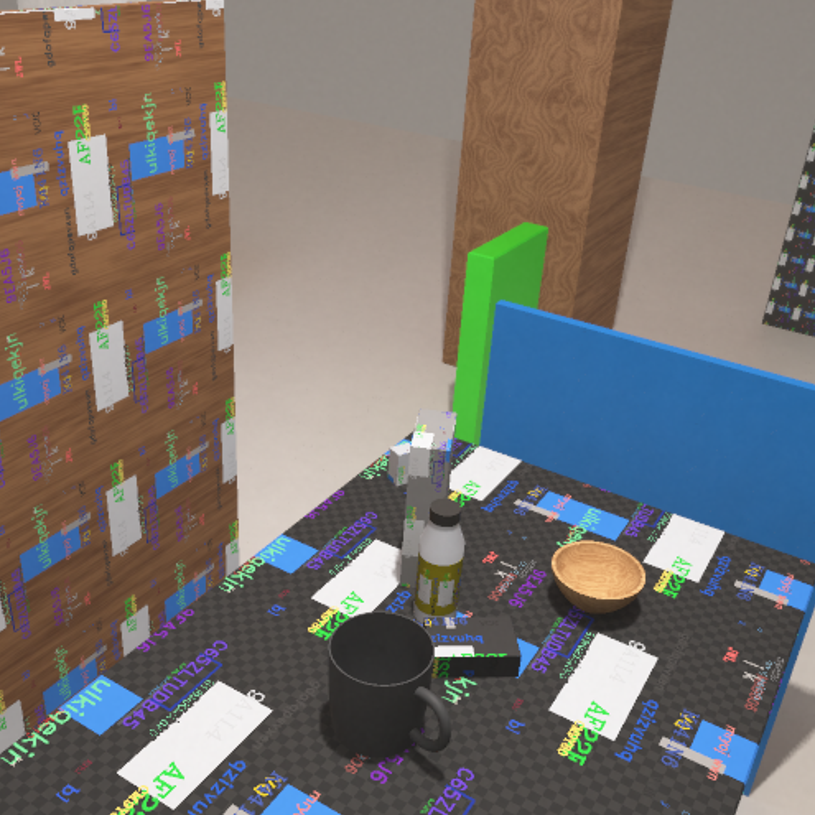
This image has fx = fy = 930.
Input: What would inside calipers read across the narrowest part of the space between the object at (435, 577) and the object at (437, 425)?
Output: 0.5 inches
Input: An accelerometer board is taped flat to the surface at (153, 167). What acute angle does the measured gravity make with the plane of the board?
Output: 0°
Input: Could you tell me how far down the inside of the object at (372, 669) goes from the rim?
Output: 3.3 inches
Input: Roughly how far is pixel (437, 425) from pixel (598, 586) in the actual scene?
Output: 10.0 inches
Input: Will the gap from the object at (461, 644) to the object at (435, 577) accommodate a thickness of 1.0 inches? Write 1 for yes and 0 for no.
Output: 0
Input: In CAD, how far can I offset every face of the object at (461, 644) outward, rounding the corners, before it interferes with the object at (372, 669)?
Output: 1.2 inches
